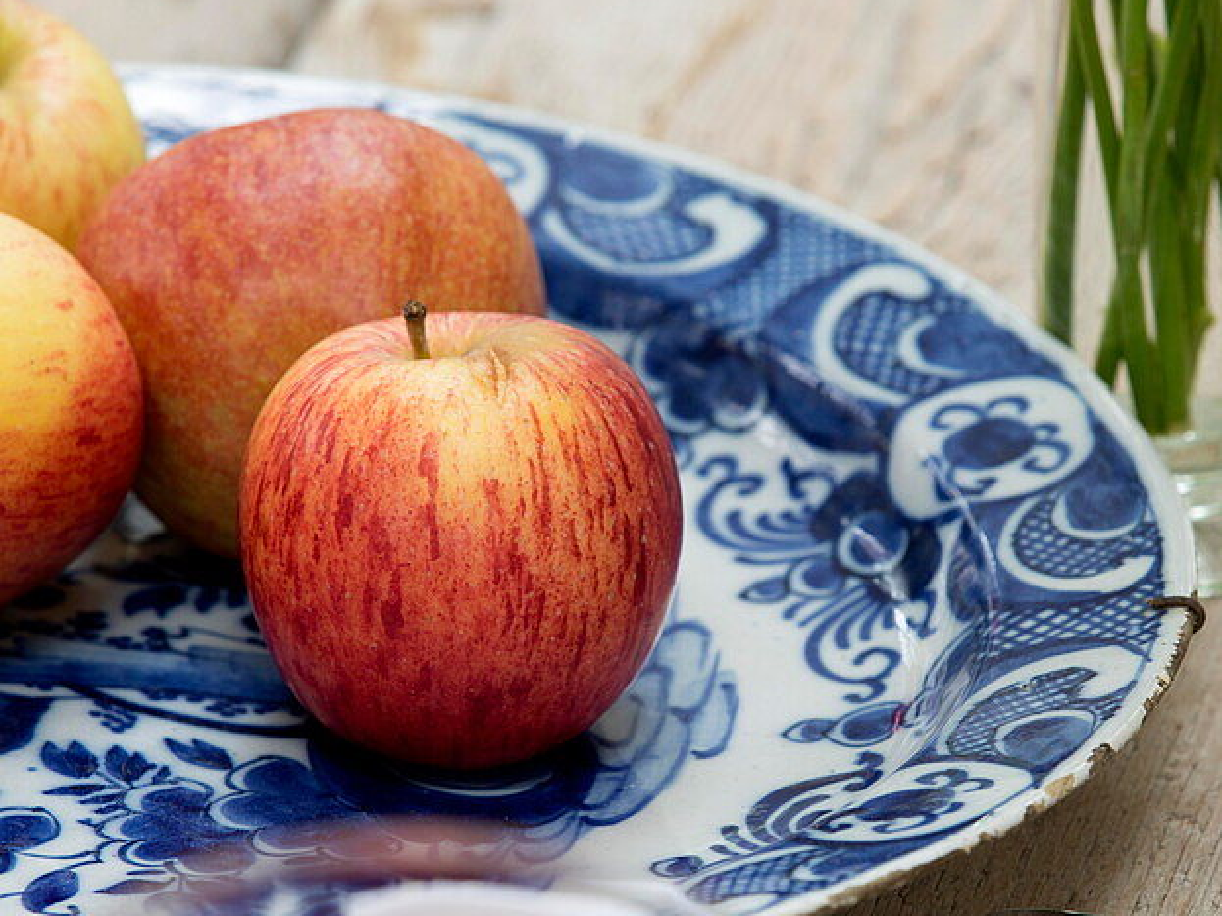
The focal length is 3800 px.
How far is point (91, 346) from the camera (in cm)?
71.1
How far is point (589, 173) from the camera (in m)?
0.828
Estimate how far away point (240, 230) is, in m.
0.727
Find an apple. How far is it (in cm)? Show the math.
Position in the image: (283, 275)
Opposite edges: (146, 379), (459, 146)
Span in the image = √((459 − 146)² + (379 − 146)²) = 390 px
Physical span ≈ 7.6 cm
Distance from the camera = focal length × physical span ÷ span in the image = 3800 × 7.6 ÷ 390 = 74.1 cm
